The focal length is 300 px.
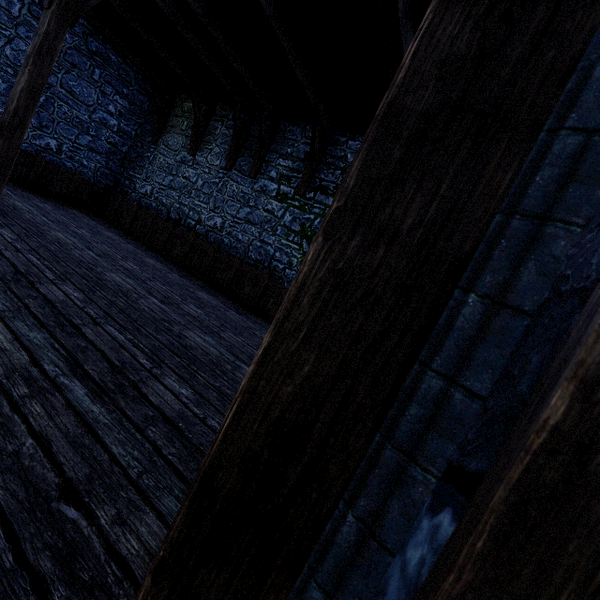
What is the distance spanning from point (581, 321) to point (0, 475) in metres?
2.10

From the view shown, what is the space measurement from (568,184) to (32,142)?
12380 millimetres

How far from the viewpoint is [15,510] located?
4.02 feet

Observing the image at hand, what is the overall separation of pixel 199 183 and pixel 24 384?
8.71 meters

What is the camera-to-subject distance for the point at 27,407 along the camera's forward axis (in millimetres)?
1722

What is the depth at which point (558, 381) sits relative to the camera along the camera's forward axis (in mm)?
468

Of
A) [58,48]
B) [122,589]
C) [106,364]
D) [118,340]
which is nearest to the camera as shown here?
[122,589]

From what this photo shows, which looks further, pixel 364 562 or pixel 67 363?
pixel 67 363

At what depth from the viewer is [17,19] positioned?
24.6 ft

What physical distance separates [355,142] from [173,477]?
7.72 m

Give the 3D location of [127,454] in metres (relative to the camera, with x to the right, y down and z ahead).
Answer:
(-1.00, 0.90, 1.74)

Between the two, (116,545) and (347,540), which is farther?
(116,545)

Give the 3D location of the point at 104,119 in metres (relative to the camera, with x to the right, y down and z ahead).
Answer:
(-6.40, -5.91, 9.83)

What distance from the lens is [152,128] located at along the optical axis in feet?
33.7

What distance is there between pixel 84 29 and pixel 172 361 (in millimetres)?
11053

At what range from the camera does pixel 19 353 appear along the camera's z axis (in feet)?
6.91

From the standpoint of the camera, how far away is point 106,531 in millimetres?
1315

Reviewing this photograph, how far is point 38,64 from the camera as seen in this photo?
486 cm

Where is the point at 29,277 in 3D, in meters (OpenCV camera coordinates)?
(-3.02, -0.26, 3.35)

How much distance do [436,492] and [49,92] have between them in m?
12.5

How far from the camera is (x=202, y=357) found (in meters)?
3.52

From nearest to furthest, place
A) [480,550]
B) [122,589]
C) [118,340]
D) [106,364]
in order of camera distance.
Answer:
[480,550], [122,589], [106,364], [118,340]

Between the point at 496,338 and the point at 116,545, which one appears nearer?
the point at 496,338
